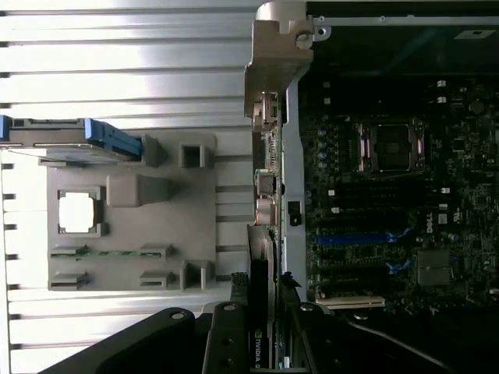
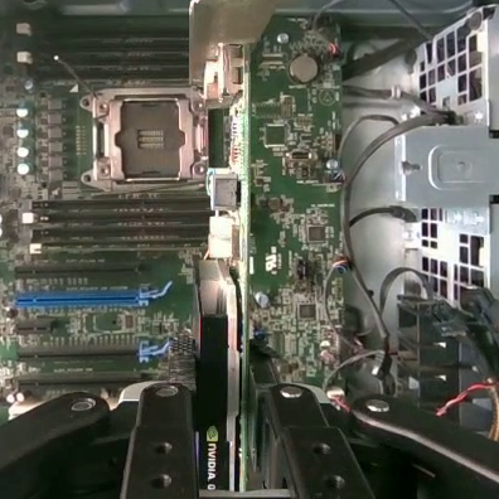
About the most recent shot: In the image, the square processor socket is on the left.
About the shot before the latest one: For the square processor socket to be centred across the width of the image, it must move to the left.
